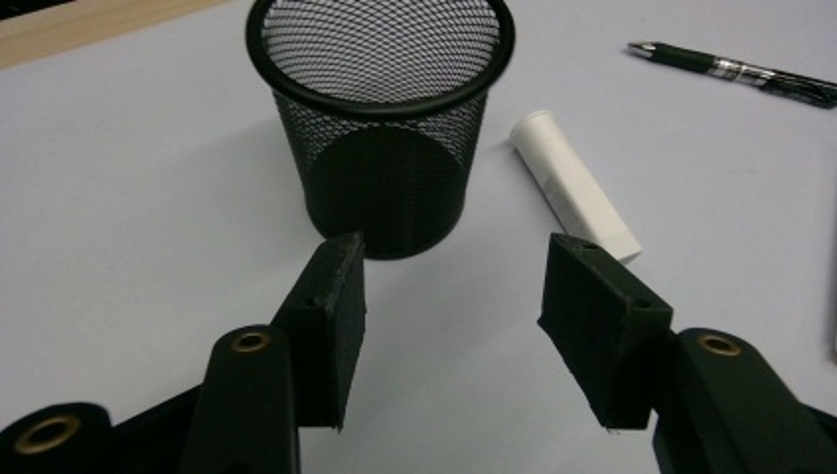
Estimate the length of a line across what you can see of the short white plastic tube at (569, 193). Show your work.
Actual span: about 2.4 cm
Edge pixels: (552, 205), (593, 177)
Span in pixels = sqrt((593 - 552)^2 + (205 - 177)^2) = 50 px
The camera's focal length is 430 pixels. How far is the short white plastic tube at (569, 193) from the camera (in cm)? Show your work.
Depth = focal length * actual span / span in pixels = 430 * 2.4 / 50 = 20.6 cm
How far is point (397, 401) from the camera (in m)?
0.179
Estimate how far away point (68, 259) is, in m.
0.206
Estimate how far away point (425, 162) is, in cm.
15.7
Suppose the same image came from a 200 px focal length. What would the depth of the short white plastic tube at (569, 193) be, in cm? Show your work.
Depth = focal length * actual span / span in pixels = 200 * 2.4 / 50 = 9.6 cm
